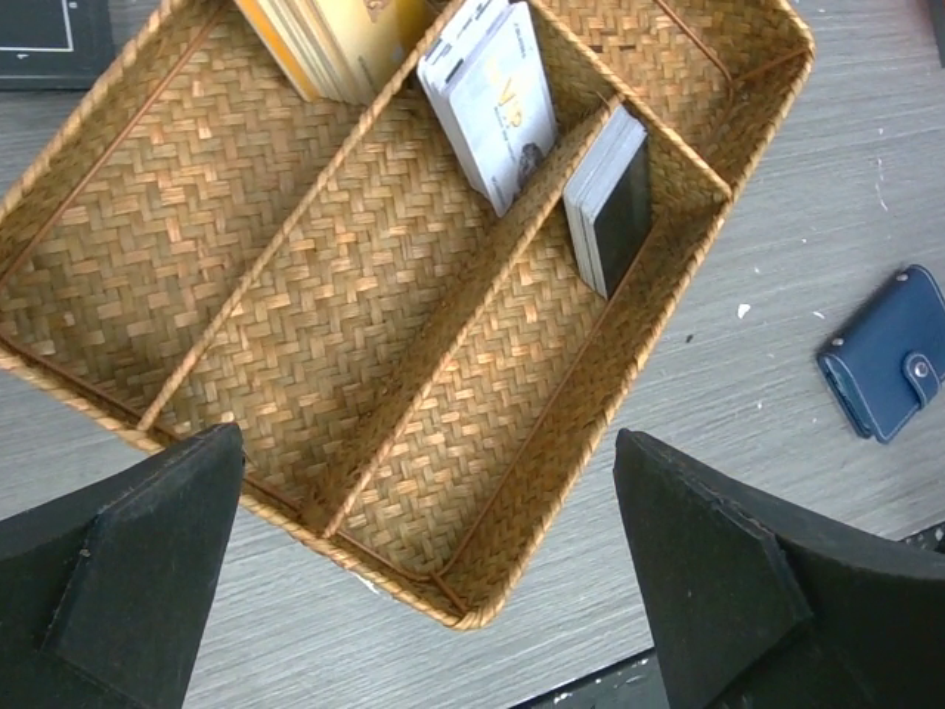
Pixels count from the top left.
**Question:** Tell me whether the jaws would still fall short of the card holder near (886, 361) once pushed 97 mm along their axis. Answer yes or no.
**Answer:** yes

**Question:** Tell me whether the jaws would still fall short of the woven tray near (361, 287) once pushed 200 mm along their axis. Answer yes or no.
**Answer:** no

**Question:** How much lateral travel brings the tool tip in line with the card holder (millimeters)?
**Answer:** 305 mm to the right

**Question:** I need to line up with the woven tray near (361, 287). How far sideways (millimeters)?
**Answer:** 35 mm to the left

